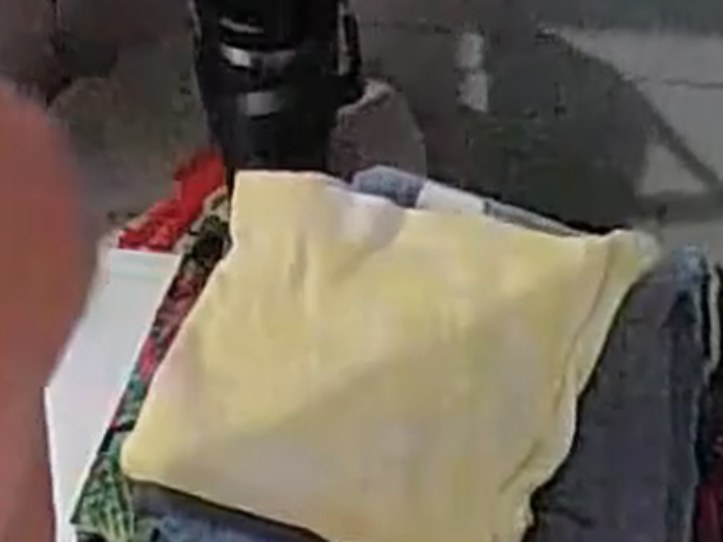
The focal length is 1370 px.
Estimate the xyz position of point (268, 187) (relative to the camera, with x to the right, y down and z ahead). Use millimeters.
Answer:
(-42, -38, 625)

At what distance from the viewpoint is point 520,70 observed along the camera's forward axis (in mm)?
1164

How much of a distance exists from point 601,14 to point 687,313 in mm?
513

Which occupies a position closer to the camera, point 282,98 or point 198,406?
point 198,406

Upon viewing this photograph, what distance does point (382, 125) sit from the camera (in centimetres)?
105.0

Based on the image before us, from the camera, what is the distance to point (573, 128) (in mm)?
1222

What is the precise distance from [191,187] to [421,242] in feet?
1.209

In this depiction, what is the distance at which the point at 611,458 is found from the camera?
0.570m

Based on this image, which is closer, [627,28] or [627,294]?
[627,294]

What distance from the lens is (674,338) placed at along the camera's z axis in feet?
2.030

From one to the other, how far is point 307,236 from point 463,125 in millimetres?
642

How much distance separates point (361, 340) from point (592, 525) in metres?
0.121

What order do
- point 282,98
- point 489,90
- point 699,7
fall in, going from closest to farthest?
point 282,98 → point 699,7 → point 489,90

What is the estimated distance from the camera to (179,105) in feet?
2.908

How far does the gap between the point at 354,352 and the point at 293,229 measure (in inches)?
2.71

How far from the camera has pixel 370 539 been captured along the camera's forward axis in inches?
21.63

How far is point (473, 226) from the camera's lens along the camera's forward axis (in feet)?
2.081

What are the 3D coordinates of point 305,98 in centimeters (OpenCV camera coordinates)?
(-3.4, -10.6, 84.0)

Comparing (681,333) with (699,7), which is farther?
(699,7)

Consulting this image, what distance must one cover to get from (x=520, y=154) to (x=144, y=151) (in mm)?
430

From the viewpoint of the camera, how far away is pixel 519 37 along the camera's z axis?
1.124 metres

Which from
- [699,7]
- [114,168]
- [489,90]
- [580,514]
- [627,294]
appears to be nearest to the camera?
[580,514]

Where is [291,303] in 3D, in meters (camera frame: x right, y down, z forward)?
(-0.031, 0.014, 0.610)
